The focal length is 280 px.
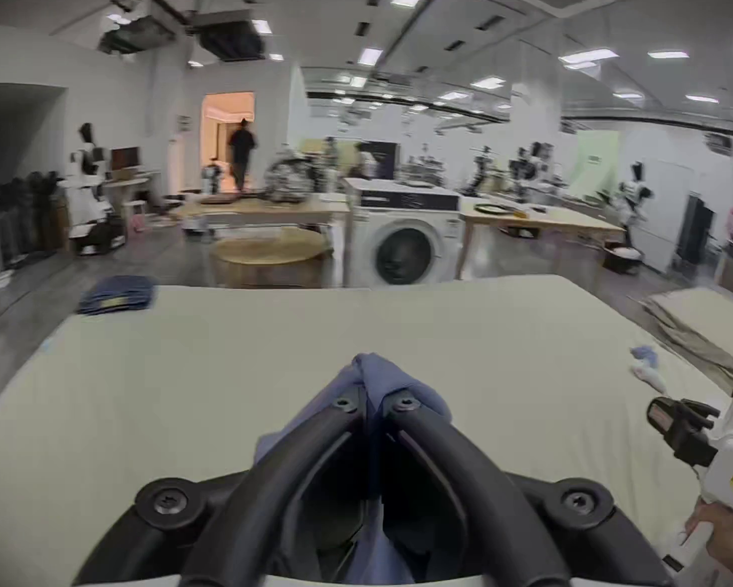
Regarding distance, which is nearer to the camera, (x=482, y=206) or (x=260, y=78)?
(x=482, y=206)

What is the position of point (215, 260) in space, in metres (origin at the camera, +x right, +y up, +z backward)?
(-0.927, 0.182, -1.584)

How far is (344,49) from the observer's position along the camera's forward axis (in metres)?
6.333

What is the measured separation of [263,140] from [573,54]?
642.0 centimetres

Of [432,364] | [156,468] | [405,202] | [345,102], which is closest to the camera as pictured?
[156,468]

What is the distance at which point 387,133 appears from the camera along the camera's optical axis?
7.255m

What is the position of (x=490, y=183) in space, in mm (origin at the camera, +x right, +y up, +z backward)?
(3002, 2584, -6073)

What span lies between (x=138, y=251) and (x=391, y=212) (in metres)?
3.084

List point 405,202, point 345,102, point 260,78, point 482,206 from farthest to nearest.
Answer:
point 345,102 > point 260,78 > point 482,206 > point 405,202

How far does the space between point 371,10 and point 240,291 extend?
8295mm

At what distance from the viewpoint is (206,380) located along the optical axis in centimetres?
53.8

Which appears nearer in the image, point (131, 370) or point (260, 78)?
point (131, 370)

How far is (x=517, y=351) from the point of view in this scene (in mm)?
706

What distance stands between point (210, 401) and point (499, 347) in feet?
2.325

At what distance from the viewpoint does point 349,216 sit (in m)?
1.479

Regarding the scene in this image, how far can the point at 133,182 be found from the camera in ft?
9.763

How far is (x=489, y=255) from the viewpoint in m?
3.488

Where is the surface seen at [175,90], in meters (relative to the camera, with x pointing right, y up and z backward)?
(-3.818, 3.838, -3.785)

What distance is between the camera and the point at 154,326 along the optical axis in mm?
654

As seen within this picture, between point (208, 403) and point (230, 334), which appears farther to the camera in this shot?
point (230, 334)

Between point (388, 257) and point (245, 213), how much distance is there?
0.799 metres

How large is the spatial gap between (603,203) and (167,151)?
782.9cm

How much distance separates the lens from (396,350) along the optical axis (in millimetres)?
708
